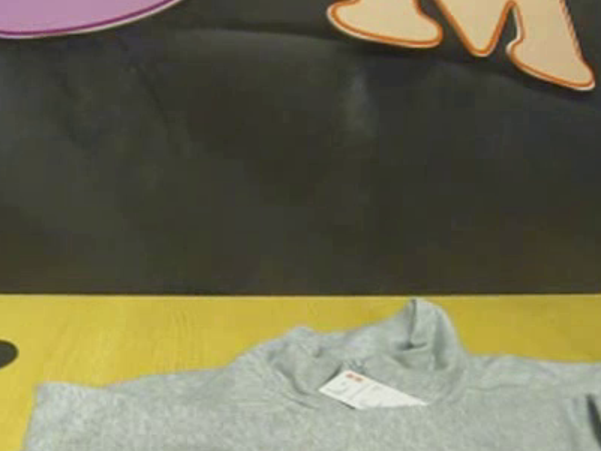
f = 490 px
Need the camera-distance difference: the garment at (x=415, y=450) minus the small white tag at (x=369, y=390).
-5.4 centimeters

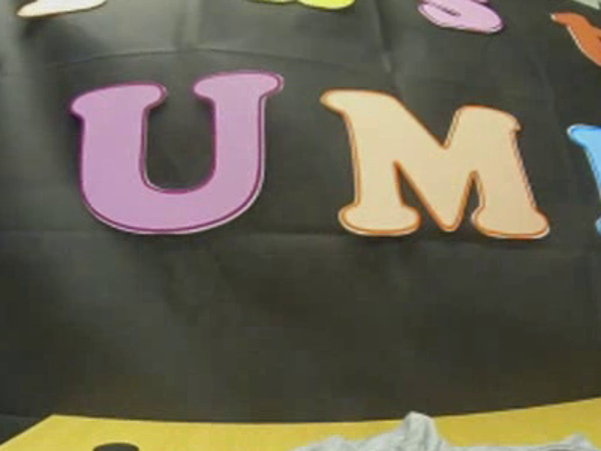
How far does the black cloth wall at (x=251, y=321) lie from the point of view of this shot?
59.0 centimeters

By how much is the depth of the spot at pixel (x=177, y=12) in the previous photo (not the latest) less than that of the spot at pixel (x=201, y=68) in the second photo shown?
29.2 centimeters

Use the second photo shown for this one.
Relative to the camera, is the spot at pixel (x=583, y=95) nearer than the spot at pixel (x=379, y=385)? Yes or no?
No

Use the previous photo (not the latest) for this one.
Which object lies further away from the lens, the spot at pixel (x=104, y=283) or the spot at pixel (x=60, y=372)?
The spot at pixel (x=104, y=283)

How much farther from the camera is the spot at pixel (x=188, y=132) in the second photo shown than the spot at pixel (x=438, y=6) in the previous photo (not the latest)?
21.6 centimeters

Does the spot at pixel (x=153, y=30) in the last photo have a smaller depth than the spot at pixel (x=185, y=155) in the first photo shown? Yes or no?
No

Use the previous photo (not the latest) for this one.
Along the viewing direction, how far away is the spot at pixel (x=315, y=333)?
36.5 centimeters

